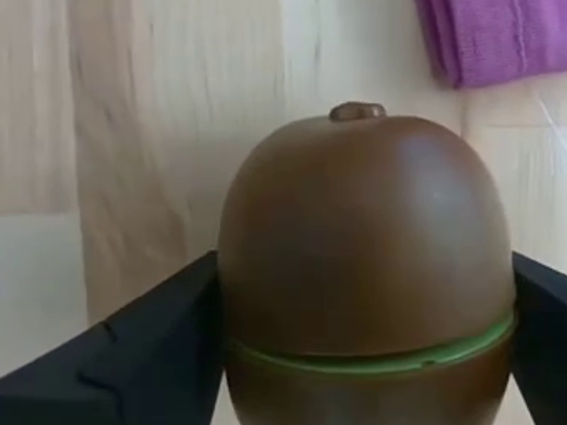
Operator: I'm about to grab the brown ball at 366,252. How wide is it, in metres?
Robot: 0.047 m
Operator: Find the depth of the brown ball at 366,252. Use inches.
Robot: 3.0 in
